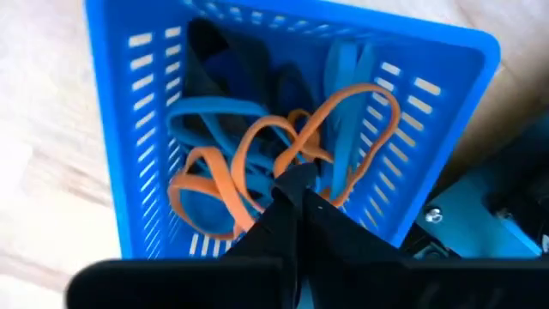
In this photo, of the spot at column 81, row 211 and the spot at column 147, row 89, the more distant one is the spot at column 81, row 211.
Looking at the spot at column 468, row 193 and the blue bin at column 137, row 147, the camera sits closer to the blue bin at column 137, row 147.
The image puts the spot at column 468, row 234 at a depth of 160 mm.
In this photo, of the spot at column 337, row 219 and the spot at column 254, row 171, the one closer to the camera is the spot at column 337, row 219.
In the real scene, the blue bin at column 137, row 147 and the spot at column 468, row 193 are separated by 163 mm, point to point.
